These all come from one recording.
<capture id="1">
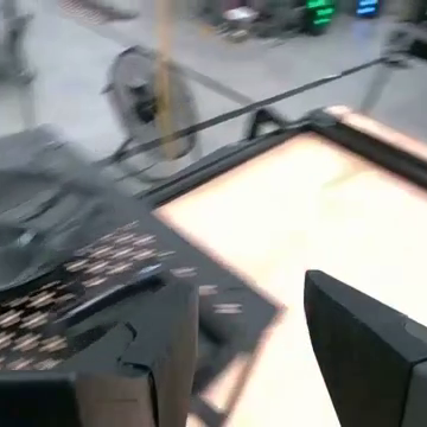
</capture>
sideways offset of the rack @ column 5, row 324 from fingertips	10.1 centimeters left.
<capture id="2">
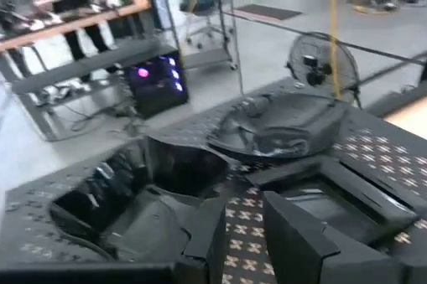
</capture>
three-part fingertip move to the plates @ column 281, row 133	3.7 centimeters right, then 0.2 centimeters up, then 9.3 centimeters forward.
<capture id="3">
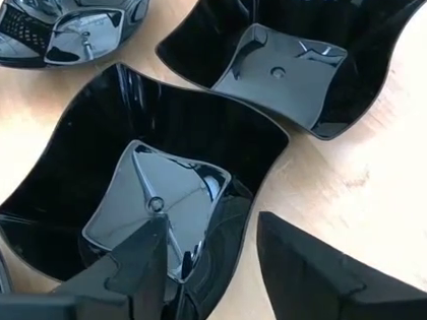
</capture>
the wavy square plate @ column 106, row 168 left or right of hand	Left.
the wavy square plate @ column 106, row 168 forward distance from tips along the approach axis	5.4 centimeters.
